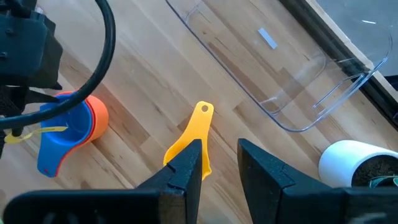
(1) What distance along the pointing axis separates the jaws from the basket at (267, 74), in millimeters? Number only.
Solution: 250
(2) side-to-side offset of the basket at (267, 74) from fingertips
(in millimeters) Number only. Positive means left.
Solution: -100
